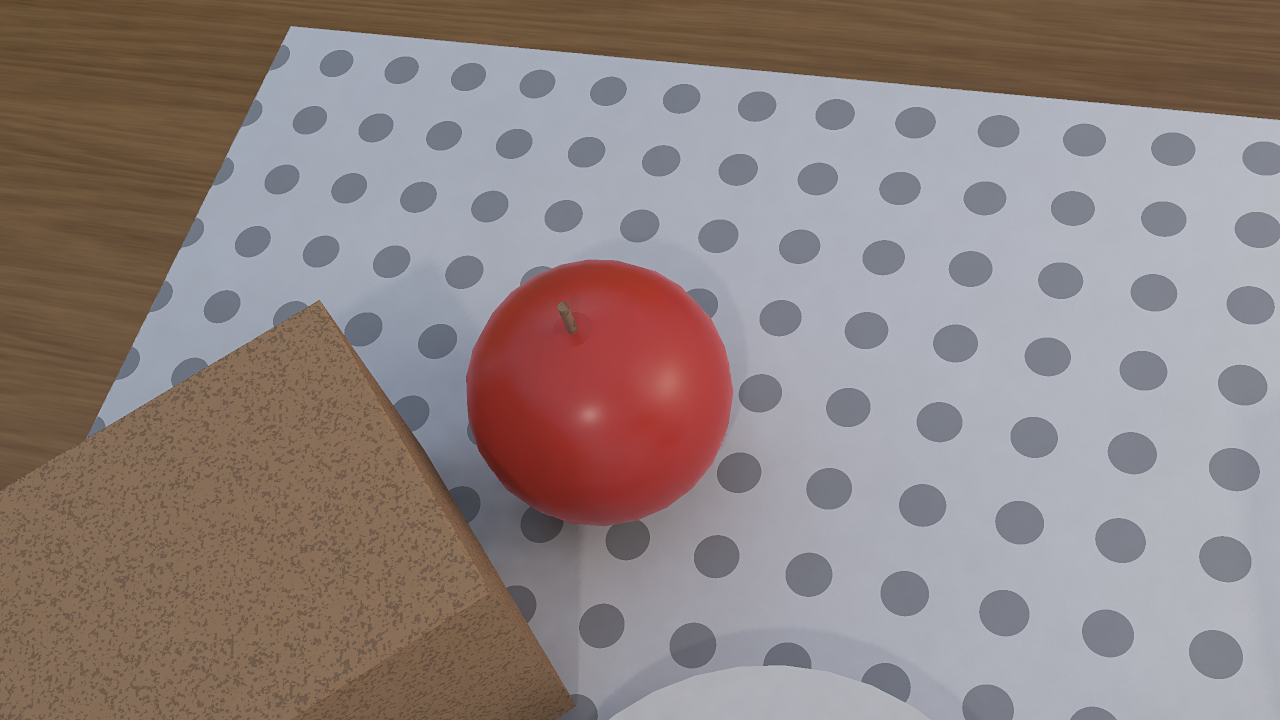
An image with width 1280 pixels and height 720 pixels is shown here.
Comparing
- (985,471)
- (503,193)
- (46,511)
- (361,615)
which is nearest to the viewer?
(361,615)

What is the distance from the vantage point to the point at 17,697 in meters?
0.293

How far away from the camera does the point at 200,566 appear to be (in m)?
0.301

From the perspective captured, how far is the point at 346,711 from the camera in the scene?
29.1 cm

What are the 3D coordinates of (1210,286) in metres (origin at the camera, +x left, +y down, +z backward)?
(-0.149, -0.019, -0.379)

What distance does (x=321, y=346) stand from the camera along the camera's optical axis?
32.3 centimetres

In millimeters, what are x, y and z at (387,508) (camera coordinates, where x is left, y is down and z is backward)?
(52, 31, -299)

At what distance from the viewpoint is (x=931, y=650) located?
1.131 ft

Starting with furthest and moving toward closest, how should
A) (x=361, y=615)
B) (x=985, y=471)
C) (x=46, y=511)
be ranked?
(x=985, y=471) → (x=46, y=511) → (x=361, y=615)

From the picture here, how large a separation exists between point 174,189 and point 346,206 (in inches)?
47.21

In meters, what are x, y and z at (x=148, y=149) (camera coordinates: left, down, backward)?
(0.543, -0.233, -1.601)

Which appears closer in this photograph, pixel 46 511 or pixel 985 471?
pixel 46 511

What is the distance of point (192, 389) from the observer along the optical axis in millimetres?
324

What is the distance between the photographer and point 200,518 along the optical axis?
306 mm

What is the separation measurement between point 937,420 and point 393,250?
17.0 centimetres

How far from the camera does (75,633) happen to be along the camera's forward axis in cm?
29.8

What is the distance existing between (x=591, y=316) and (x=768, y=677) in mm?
91

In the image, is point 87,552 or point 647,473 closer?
point 87,552

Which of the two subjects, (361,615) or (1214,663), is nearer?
(361,615)

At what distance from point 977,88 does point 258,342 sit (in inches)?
47.84

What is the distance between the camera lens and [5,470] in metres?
1.420

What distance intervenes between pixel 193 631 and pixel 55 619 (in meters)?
0.032

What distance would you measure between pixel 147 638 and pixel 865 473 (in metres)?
0.177
